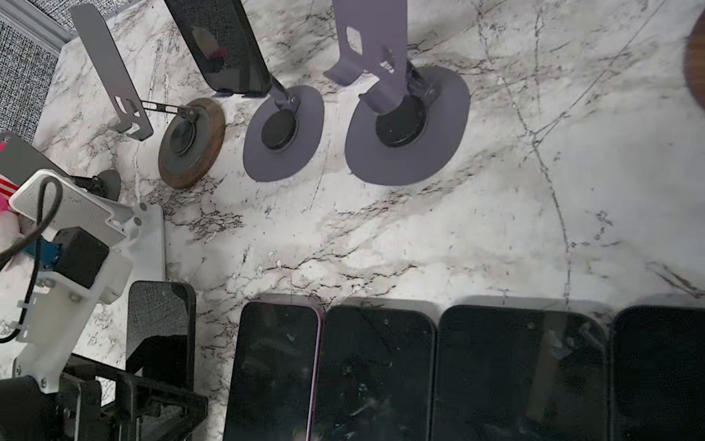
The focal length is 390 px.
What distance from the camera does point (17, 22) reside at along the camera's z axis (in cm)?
63.8

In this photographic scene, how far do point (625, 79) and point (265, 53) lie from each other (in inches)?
10.77

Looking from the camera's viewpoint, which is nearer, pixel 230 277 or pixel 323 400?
pixel 323 400

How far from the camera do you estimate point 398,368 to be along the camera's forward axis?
229 millimetres

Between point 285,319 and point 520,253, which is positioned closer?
point 520,253

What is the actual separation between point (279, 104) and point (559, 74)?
7.61 inches

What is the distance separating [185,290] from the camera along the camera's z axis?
0.315 metres

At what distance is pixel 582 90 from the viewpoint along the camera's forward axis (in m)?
0.251

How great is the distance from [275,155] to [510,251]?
191mm

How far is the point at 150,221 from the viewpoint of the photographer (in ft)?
1.230

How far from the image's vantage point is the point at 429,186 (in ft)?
0.880

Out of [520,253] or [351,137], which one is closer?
[520,253]

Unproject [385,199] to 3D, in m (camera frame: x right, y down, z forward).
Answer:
(0.019, -0.012, 0.279)

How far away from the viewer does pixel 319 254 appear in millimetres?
287

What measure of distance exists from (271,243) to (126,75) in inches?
6.84

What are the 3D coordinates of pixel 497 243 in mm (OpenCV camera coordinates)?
(77, 13, 241)

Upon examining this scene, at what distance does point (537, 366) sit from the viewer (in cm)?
20.5

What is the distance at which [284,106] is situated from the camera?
13.31 inches

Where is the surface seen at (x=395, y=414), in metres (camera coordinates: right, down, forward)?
(0.022, 0.101, 0.221)

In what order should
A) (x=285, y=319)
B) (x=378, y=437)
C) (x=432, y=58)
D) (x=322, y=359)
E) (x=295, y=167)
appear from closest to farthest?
(x=378, y=437) < (x=322, y=359) < (x=285, y=319) < (x=432, y=58) < (x=295, y=167)

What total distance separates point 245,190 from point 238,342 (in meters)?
0.126

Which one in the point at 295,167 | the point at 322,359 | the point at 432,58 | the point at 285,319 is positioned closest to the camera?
the point at 322,359
